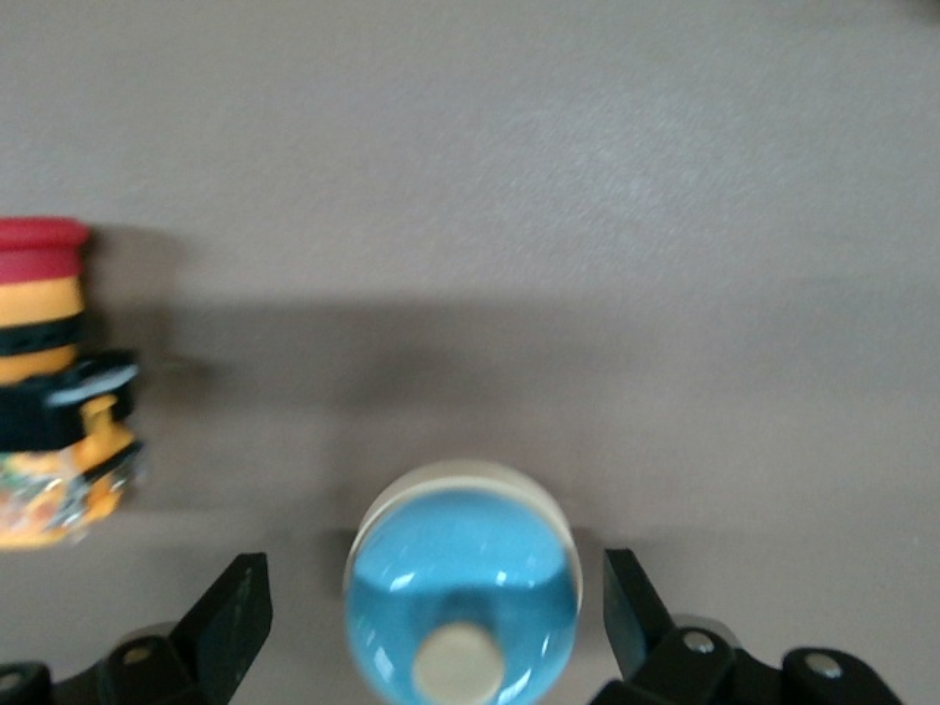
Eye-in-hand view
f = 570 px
(1) what sideways move puts the gripper in line with the bell at pixel (463, 580)?
Solution: 0.3 inches right
